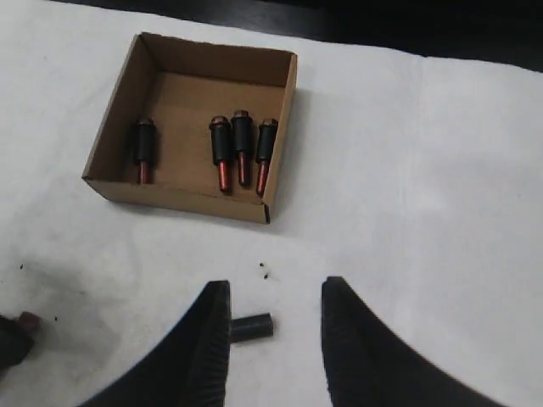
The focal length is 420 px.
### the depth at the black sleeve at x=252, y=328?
The black sleeve at x=252, y=328 sits about 31.4 centimeters away.

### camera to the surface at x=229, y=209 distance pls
33.4 centimeters from the camera.

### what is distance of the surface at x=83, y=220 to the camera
That's 36.3 centimeters.

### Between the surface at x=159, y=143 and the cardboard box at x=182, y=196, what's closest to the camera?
Pretty sure it's the cardboard box at x=182, y=196.

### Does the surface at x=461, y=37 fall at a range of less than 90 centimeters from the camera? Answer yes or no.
Yes.

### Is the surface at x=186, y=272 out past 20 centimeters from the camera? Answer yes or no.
Yes.

